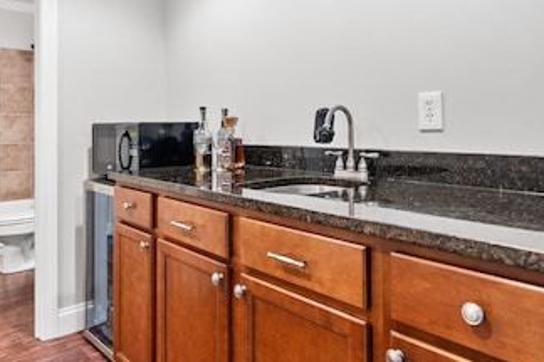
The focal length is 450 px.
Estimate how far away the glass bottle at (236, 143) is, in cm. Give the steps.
Edges: (231, 115), (239, 170)
True size ~ 26.1 cm
Size in the image = sqrt((239 - 231)**2 + (170 - 115)**2) = 56 px
Distance = focal length * true size / size in the image = 450 * 26.1 / 56 = 209.7 cm
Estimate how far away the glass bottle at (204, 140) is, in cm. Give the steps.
Edges: (203, 106), (202, 175)
True size ~ 33.0 cm
Size in the image = sqrt((203 - 202)**2 + (175 - 106)**2) = 69 px
Distance = focal length * true size / size in the image = 450 * 33.0 / 69 = 215.2 cm
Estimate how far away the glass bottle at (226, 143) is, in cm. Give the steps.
Edges: (226, 108), (222, 171)
True size ~ 28.1 cm
Size in the image = sqrt((226 - 222)**2 + (171 - 108)**2) = 63 px
Distance = focal length * true size / size in the image = 450 * 28.1 / 63 = 200.7 cm
